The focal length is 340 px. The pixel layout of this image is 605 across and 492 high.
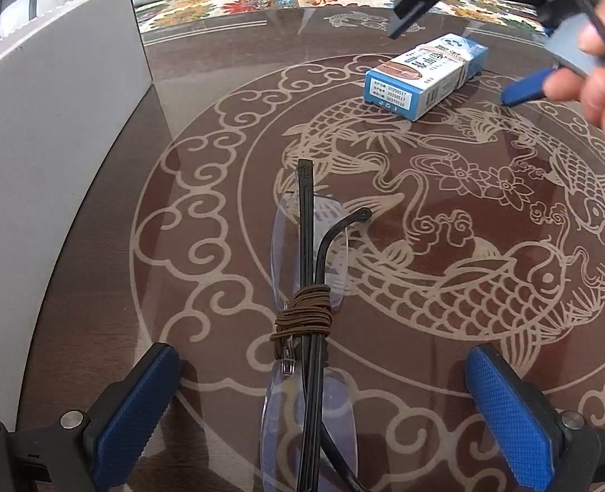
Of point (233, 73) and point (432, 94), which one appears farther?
point (233, 73)

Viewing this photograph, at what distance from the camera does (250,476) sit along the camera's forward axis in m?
0.09

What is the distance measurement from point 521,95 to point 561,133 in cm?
4.5

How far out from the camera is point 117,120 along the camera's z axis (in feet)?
0.67

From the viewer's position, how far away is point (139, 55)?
222mm

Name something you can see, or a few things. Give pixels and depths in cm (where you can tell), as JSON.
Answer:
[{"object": "folded eyeglasses", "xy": [309, 364], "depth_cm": 9.2}, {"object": "brown cord", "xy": [304, 317]}, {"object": "table", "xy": [439, 309], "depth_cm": 12.2}, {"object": "box", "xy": [426, 79], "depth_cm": 18.7}]

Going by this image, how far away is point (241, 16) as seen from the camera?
0.37m

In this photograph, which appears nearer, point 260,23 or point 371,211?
point 371,211

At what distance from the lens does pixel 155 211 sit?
0.526 feet

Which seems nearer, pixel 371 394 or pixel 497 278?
pixel 371 394

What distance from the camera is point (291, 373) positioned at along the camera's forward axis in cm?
11.2

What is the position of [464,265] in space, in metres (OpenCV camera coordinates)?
(0.068, 0.008, 0.133)

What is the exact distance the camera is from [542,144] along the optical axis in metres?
0.18

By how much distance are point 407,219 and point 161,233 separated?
0.377 feet

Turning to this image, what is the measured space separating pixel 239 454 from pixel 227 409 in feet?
0.05

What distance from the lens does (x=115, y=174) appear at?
18.2cm

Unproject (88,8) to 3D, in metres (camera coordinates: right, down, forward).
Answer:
(-0.136, -0.147, 0.141)

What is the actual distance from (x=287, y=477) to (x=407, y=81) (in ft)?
0.69
